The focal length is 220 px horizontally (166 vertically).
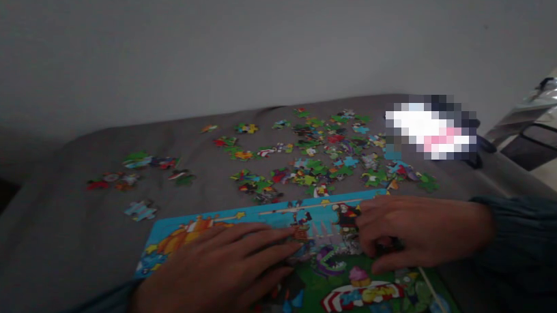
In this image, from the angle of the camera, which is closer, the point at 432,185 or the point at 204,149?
the point at 432,185

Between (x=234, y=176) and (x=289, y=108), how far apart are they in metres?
0.224

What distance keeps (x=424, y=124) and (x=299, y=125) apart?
0.281m

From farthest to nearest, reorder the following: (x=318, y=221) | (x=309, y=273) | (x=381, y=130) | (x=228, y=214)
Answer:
1. (x=381, y=130)
2. (x=228, y=214)
3. (x=318, y=221)
4. (x=309, y=273)

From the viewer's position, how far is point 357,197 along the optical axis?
0.281 m

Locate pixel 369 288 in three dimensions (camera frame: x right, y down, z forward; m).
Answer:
(0.089, 0.172, 0.205)

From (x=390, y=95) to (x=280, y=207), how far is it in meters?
0.402

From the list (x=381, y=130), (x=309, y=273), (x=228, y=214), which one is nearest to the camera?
(x=309, y=273)

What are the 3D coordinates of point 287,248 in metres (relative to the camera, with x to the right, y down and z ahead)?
(0.009, 0.119, 0.218)

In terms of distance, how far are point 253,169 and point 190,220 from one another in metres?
0.115

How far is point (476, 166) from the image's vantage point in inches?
11.51

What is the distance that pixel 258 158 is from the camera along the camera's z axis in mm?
362

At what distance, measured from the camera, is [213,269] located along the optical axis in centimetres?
18.0

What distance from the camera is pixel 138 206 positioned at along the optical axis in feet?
1.062

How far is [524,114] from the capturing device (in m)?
0.896

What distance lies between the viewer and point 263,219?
11.12 inches

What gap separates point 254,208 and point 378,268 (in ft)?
0.548

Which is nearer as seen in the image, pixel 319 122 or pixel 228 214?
pixel 228 214

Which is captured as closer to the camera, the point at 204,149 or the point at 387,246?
the point at 387,246

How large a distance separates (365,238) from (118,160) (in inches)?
15.18

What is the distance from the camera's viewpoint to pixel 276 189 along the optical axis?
0.314 m

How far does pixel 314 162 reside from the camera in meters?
0.338

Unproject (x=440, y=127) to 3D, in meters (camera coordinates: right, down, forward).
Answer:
(0.346, -0.084, 0.413)
